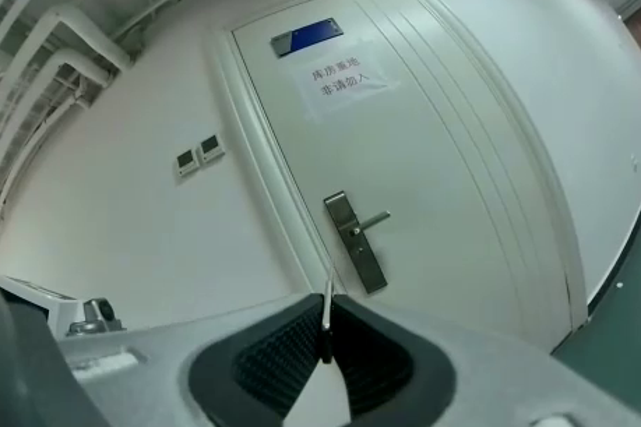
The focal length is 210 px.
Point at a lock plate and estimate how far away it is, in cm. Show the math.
Position in the image: (356, 244)
Endpoints: (333, 194), (379, 289)
Apparent size = √((379 - 333)² + (289 - 194)²) = 106 px
Physical size ≈ 33.0 cm
Depth = focal length · physical size / apparent size = 210 · 33.0 / 106 = 65.4 cm
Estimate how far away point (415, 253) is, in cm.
62.2
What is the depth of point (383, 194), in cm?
64.9
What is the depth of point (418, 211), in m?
0.64
